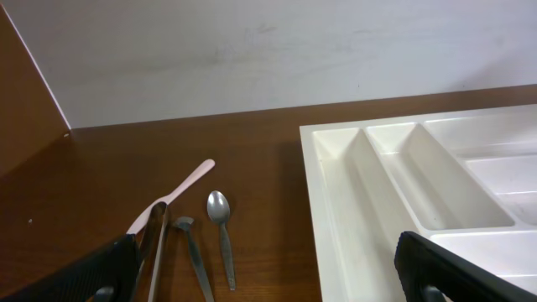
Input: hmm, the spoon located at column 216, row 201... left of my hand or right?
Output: Left.
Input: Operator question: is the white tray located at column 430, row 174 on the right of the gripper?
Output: Yes.
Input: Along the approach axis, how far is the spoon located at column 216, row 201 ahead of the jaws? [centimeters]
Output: 20.0 cm.
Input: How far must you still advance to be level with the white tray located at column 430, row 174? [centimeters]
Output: 23.9 cm.
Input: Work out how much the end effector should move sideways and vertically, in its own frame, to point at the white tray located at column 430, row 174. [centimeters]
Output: 21.3 cm to the right and 11.4 cm down.
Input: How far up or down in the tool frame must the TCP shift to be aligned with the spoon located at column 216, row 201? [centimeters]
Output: 12.8 cm down.
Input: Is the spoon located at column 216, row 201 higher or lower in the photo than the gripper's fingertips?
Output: Higher.
